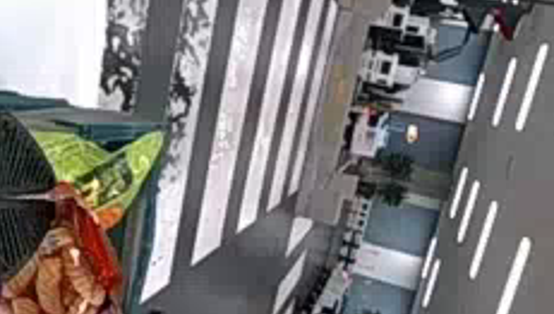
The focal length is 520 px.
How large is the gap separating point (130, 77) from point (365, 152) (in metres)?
7.365

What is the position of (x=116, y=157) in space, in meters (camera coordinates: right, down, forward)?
(-0.111, 0.000, 0.351)

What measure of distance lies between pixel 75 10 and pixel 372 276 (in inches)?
581.38

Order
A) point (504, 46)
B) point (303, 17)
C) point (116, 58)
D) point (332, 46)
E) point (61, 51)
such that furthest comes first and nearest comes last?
1. point (504, 46)
2. point (332, 46)
3. point (303, 17)
4. point (116, 58)
5. point (61, 51)

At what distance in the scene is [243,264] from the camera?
472.2 centimetres

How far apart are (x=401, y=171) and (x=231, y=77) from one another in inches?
450.40

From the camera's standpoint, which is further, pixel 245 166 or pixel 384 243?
pixel 384 243

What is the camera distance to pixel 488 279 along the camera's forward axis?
24.092 feet

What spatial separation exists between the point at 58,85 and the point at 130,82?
1.650 metres

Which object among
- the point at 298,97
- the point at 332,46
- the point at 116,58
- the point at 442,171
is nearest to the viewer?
the point at 116,58

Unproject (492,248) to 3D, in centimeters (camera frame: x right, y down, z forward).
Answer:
(303.6, 131.1, 767.3)

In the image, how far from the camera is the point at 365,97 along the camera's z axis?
9.803 meters

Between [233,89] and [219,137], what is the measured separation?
0.325 metres

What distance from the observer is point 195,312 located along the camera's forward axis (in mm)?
3666

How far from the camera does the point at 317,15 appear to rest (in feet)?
17.296

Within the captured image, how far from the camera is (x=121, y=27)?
195.3 cm

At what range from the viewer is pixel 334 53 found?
262.70 inches

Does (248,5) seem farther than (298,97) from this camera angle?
No

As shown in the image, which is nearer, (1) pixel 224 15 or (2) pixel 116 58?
(2) pixel 116 58

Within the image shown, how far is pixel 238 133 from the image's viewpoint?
3.654m

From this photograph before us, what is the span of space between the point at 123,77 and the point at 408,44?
8081 mm

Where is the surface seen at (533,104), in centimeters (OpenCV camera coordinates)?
(352.9, -71.5, 771.4)

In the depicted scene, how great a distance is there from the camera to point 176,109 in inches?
101.66
